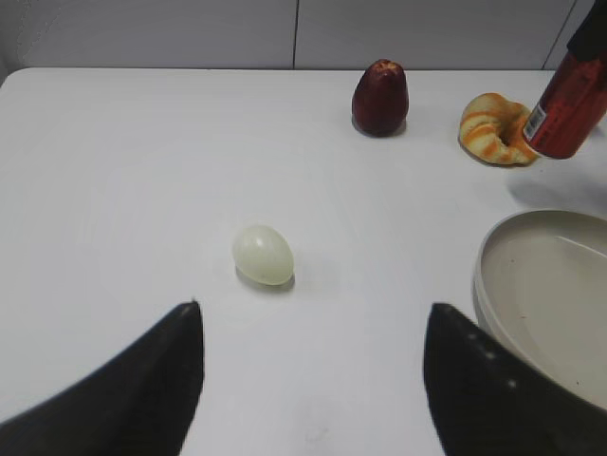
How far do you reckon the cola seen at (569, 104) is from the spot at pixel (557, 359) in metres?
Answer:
about 0.210m
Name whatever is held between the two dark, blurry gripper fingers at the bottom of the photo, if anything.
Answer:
nothing
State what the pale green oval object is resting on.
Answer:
The pale green oval object is on the white table.
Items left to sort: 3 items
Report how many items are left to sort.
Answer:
There are 3 items left to sort.
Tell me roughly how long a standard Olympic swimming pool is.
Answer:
A standard Olympic swimming pool is 50 metres long.
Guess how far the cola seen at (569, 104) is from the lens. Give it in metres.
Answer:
about 0.401m
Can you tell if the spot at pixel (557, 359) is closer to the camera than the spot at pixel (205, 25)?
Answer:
yes
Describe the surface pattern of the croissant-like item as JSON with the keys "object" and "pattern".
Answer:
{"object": "croissant-like item", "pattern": "golden-brown and yellow bands"}
